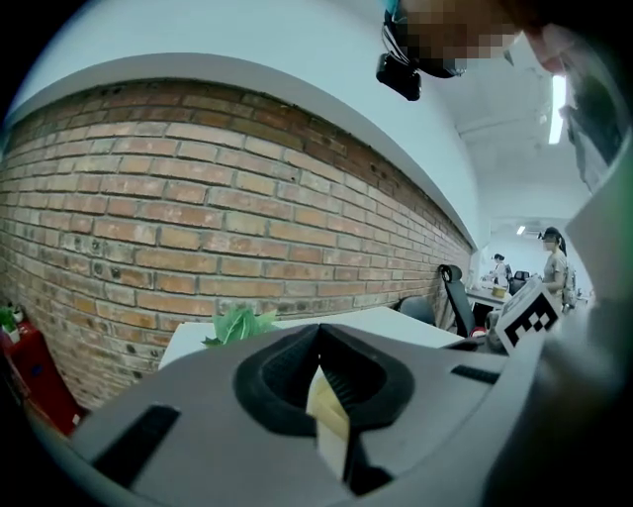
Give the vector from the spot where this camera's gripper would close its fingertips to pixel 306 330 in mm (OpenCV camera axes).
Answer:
(-16, 0, -13)

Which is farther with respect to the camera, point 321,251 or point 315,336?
point 321,251

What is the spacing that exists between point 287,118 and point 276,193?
0.882 ft

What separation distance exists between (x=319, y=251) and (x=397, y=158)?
52.1cm

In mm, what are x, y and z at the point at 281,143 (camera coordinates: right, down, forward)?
(-108, -333, 386)

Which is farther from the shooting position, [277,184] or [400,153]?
[400,153]

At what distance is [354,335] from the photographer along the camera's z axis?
3.42 inches

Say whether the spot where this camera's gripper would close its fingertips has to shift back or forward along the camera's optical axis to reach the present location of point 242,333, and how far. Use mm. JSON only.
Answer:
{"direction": "forward", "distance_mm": 134}

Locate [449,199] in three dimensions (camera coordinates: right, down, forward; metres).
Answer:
(0.886, -0.360, 0.776)

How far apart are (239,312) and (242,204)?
0.267 metres

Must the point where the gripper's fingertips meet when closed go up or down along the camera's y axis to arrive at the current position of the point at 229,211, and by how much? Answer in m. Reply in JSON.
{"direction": "up", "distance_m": 0.161}

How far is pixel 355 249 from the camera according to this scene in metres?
0.558

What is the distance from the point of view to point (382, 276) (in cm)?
65.5

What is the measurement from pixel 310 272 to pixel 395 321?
386 millimetres

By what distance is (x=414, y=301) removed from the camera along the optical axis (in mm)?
750

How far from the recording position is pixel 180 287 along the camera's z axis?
297mm

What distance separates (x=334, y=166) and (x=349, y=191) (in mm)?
104

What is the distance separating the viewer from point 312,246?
467 millimetres

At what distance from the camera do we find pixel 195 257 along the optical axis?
1.027ft

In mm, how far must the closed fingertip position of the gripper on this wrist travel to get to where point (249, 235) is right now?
340

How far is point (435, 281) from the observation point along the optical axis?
1042 millimetres

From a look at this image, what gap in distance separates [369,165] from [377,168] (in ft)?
0.168

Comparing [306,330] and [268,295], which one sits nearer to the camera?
[306,330]

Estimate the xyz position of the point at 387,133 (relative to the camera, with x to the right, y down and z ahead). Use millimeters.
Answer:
(245, -421, 412)

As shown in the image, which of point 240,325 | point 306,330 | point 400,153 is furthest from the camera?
point 400,153

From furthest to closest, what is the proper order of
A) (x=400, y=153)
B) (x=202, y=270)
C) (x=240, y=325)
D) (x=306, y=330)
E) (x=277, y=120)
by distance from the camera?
(x=400, y=153) → (x=277, y=120) → (x=202, y=270) → (x=240, y=325) → (x=306, y=330)

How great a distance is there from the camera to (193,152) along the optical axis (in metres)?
0.277
